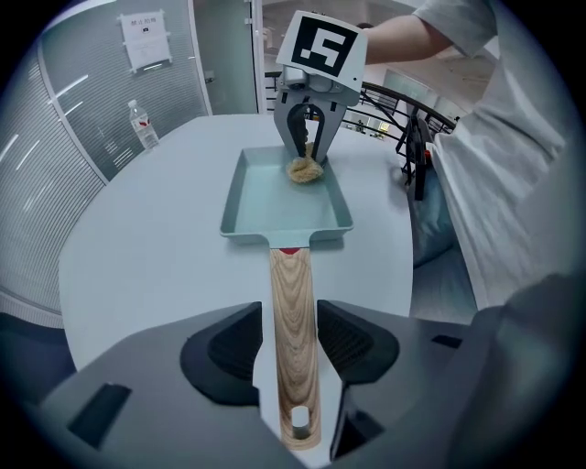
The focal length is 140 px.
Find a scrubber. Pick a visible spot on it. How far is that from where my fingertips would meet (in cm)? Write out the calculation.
Where the fingertips would meet: at (299, 298), depth ≈ 11.0 cm
Scrubber: at (304, 171), depth ≈ 19.8 cm
Forward = object depth - fingertip depth = 19.8 - 11.0 = 8.8 cm
Right of the fingertips ≈ 1.3 cm
Down from the fingertips ≈ -15.0 cm
Distance = √(forward² + right² + down²) = √(8.8² + 1.3² + (-15.0)²) = 17.4 cm
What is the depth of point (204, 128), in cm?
38.7
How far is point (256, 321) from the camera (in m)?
0.082
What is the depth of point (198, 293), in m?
0.136
